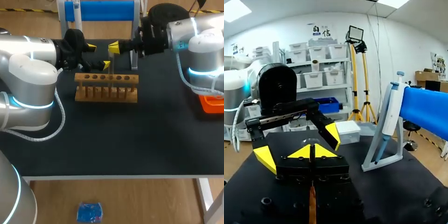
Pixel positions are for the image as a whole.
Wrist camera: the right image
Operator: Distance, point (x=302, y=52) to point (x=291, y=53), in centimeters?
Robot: ~17.5 centimeters
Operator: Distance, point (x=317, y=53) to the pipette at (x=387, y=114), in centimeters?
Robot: ~171.9 centimeters
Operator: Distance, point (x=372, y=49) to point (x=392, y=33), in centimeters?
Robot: ~89.4 centimeters
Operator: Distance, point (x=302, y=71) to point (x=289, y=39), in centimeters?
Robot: ~79.7 centimeters
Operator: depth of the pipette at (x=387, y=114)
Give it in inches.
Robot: About 9.8 inches.
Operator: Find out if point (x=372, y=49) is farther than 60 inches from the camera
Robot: Yes
